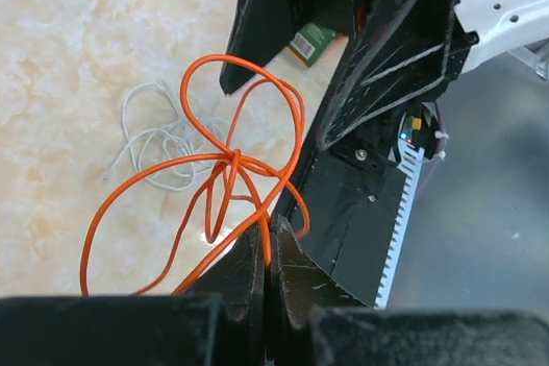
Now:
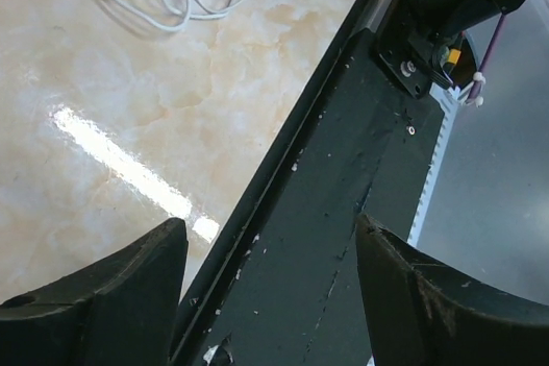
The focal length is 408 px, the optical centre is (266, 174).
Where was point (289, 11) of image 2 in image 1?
[262, 146]
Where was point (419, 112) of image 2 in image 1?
[377, 182]
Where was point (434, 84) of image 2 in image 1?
[390, 157]
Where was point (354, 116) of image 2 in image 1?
[322, 200]
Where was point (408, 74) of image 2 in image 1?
[363, 158]
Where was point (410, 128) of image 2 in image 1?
[371, 197]
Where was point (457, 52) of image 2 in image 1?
[418, 120]
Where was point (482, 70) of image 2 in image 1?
[446, 126]
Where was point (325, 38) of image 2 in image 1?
[292, 153]
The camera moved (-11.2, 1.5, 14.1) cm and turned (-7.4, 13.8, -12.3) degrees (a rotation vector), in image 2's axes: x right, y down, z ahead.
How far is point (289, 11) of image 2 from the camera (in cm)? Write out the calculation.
Match in image 1: (262, 146)
Lens distortion: small
Without the rotation = (262, 146) rotated by (7.4, -13.8, 12.3) degrees = (174, 80)
Disparity in x = 174 - 289 = -115 px
Pixels from centre = 174 - 266 = -92 px
Depth = (focal length * move right - pixels from centre * move ahead) / disparity = (408 * (-11.2) - (-92) * 14.1) / (-115) = (-4569.6 - (-1297.2)) / (-115) = -3272.4 / (-115) = 28.5 cm
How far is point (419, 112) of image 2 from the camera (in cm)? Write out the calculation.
Match in image 1: (377, 182)
Lens distortion: small
Without the rotation = (377, 182) rotated by (7.4, -13.8, 12.3) degrees = (278, 142)
Disparity in x = 278 - 419 = -141 px
Pixels from centre = 278 - 266 = 12 px
Depth = (focal length * move right - pixels from centre * move ahead) / disparity = (408 * (-11.2) - 12 * 14.1) / (-141) = (-4569.6 - 169.2) / (-141) = -4738.8 / (-141) = 33.6 cm
